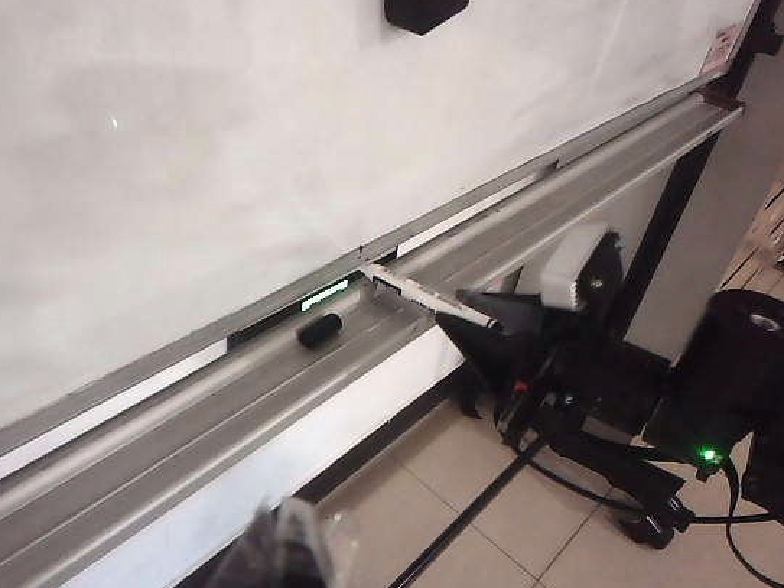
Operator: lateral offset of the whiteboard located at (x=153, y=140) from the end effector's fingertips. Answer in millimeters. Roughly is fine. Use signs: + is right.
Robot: -82
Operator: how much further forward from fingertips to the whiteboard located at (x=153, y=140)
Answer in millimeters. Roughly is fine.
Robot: 244
